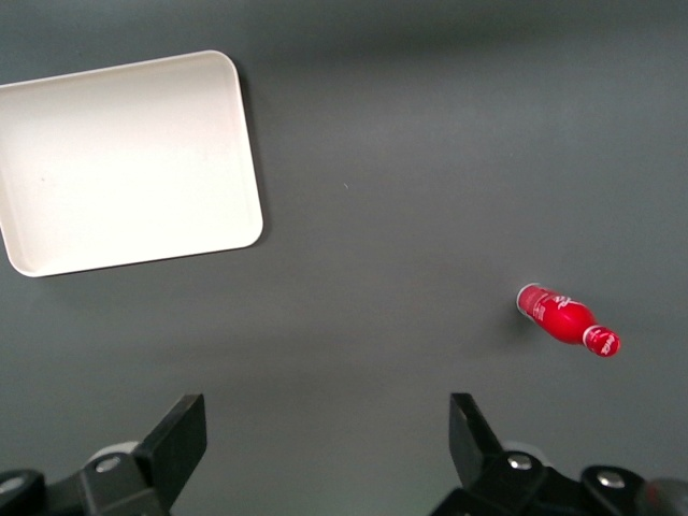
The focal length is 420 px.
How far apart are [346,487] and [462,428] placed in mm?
596

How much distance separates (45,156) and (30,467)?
18.52 inches

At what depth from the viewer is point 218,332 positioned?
1.967 ft

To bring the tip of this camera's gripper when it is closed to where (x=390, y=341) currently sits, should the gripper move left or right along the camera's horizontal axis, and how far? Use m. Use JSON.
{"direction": "right", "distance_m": 0.070}

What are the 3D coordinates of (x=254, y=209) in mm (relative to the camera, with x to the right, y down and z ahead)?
(-132, -69, 577)

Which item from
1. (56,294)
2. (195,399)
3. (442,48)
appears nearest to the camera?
(195,399)

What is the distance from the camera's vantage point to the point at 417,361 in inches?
23.66

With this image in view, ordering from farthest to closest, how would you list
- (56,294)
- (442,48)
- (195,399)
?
(56,294) → (442,48) → (195,399)

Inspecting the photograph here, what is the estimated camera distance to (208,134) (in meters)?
0.568

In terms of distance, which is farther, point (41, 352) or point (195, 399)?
point (41, 352)

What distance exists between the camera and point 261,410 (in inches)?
24.12

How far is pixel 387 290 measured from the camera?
58.9 centimetres

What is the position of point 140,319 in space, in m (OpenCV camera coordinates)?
(-0.303, 0.089, 0.599)

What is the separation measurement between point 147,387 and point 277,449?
0.705 feet

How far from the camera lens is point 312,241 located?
583 mm

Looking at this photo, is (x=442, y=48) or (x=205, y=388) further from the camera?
(x=205, y=388)

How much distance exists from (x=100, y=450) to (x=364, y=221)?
530mm

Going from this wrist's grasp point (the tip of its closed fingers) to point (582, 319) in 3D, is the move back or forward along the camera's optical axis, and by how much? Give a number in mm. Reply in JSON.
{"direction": "forward", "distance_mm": 300}

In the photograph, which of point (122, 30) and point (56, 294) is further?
point (56, 294)

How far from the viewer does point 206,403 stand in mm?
613

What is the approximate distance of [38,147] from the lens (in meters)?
0.573

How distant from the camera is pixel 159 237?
58.5 cm

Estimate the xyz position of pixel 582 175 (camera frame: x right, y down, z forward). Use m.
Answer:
(0.321, -0.114, 0.566)

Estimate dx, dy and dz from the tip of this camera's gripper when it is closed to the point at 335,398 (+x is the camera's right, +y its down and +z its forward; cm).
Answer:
(-0.9, 15.2, 45.4)

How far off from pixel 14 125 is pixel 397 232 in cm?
55.2

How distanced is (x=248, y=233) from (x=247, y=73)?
0.217 meters

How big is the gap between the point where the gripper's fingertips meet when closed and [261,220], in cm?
44.9
